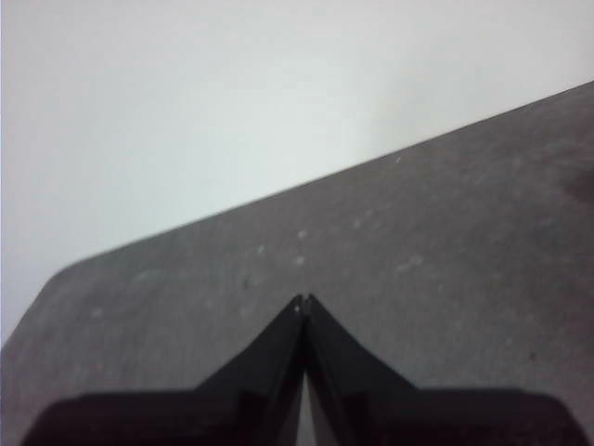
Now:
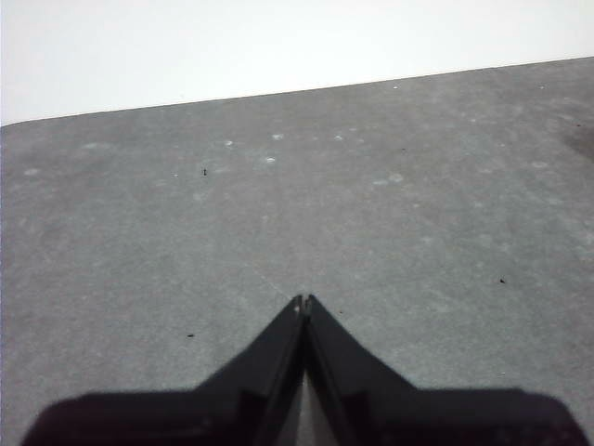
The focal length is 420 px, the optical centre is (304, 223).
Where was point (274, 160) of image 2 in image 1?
[304, 260]
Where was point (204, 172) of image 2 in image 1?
[245, 284]
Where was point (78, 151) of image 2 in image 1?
[133, 283]
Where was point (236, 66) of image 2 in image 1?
[253, 173]
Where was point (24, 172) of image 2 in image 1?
[91, 313]
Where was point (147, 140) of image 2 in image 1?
[189, 260]
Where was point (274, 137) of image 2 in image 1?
[299, 235]
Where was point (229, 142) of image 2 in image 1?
[261, 248]
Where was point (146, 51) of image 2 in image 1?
[175, 179]
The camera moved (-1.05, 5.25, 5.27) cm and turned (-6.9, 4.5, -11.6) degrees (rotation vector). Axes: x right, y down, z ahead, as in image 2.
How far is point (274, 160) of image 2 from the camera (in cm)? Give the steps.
Same point in image 1: (304, 260)
Lens distortion: small
Without the rotation = (304, 260) rotated by (6.9, -4.5, 11.6) degrees = (269, 206)
Parallax in y = 206 − 160 = 46 px
Pixels from centre = 206 − 223 = -17 px
Depth = (focal length × move down − pixels from centre × move ahead) / parallax = (420 × 5.25 − (-17) × 5.27) / 46 = (2205 − (-89.59)) / 46 = 2294.59 / 46 = 49.9 cm
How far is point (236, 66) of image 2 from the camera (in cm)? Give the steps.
Same point in image 1: (253, 173)
Lens distortion: small
Without the rotation = (253, 173) rotated by (6.9, -4.5, 11.6) degrees = (235, 107)
Parallax in y = 107 − 66 = 41 px
Pixels from centre = 107 − 223 = -116 px
Depth = (focal length × move down − pixels from centre × move ahead) / parallax = (420 × 5.25 − (-116) × 5.27) / 41 = (2205 − (-611.32)) / 41 = 2816.32 / 41 = 68.7 cm
